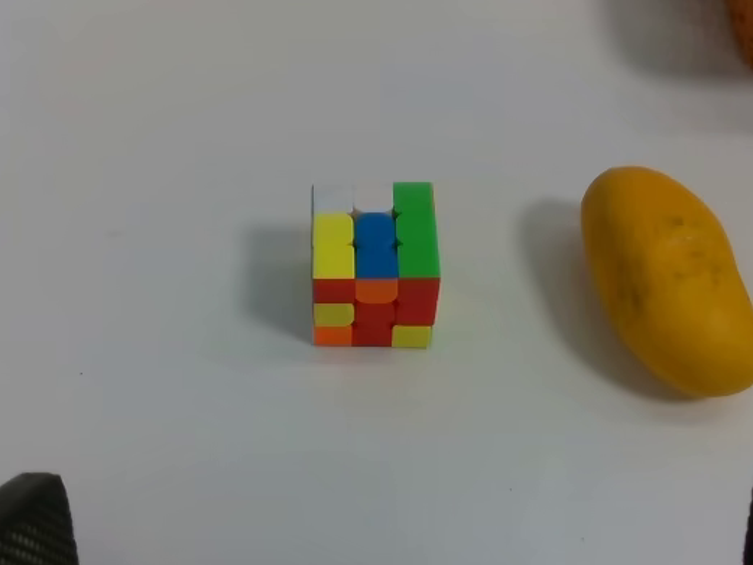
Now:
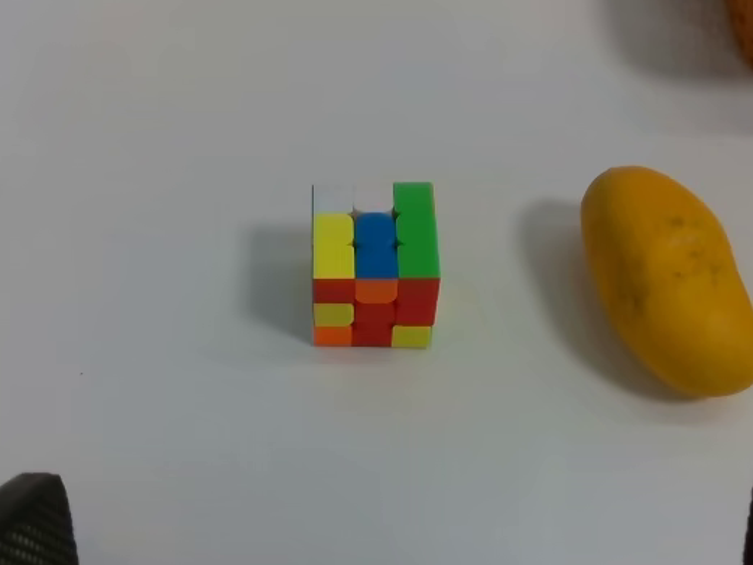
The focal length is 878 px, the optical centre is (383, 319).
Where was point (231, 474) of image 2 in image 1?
out of view
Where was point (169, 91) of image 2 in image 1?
[77, 354]
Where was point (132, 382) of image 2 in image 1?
out of view
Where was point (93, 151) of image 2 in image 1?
out of view
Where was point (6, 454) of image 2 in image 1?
out of view
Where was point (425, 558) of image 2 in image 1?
out of view
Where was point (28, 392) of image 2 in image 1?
out of view
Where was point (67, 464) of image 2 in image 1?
out of view
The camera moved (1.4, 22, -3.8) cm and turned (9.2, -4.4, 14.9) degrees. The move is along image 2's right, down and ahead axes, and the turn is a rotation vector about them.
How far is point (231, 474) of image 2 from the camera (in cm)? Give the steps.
In image 1: out of view, so can't triangulate
Depth by eye ~ 31.8 cm
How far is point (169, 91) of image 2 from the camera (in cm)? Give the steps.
In image 1: (77, 354)
Lens distortion: small
Without the rotation = (77, 354) rotated by (-9.2, 4.4, -14.9) degrees = (181, 563)
Shift in y = 563 - 91 = 472 px
Pixels from centre = 563 - 319 = 244 px
Depth = (focal length * move down - pixels from centre * move ahead) / shift = (878 * 22 - 244 * (-3.8)) / 472 = (19316 - (-927.2)) / 472 = 20243.2 / 472 = 42.9 cm
